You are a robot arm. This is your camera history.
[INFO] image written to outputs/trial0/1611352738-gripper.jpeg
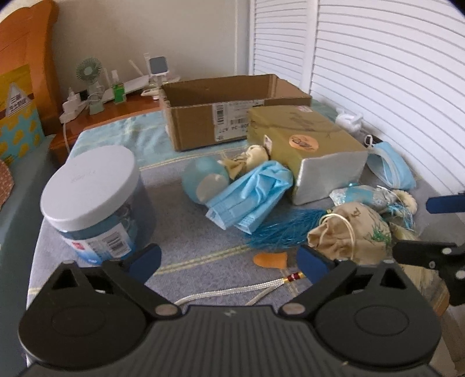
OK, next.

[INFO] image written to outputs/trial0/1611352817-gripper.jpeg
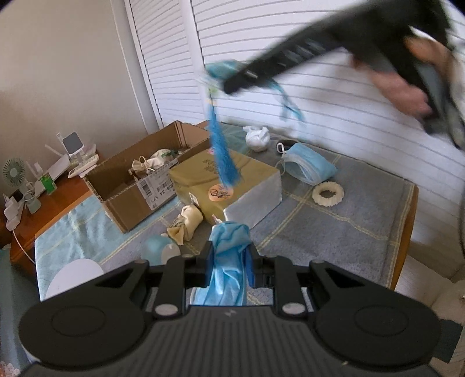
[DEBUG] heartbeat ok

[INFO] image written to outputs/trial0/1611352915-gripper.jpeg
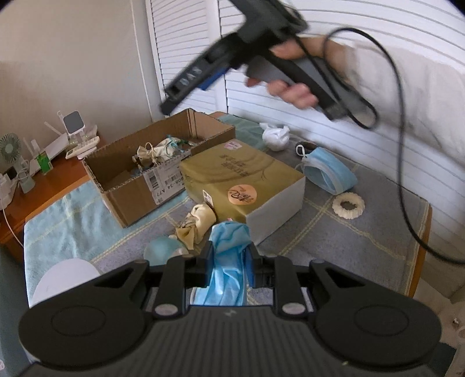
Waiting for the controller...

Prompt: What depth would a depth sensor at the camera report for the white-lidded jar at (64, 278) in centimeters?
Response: 14.4 cm

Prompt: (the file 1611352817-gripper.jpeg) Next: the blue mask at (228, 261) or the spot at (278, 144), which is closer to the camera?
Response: the blue mask at (228, 261)

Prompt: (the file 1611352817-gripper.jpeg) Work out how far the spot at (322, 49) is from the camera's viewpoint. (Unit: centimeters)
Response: 9.1 cm

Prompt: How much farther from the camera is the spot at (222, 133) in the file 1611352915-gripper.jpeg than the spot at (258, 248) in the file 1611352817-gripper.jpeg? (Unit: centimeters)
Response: 6.4 cm

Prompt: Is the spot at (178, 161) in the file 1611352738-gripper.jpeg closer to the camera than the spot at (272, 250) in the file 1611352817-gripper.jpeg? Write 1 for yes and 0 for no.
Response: 0

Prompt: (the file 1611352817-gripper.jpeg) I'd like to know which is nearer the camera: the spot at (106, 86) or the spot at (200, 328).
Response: the spot at (200, 328)

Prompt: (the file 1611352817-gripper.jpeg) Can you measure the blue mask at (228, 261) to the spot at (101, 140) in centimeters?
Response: 98.2 cm

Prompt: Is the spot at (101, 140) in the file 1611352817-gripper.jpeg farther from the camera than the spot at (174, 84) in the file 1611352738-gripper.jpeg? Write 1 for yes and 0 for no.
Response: 1

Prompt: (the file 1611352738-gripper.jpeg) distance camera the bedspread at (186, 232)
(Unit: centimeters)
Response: 20.1 cm

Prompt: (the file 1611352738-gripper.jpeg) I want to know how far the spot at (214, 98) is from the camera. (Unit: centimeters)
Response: 38.4 cm

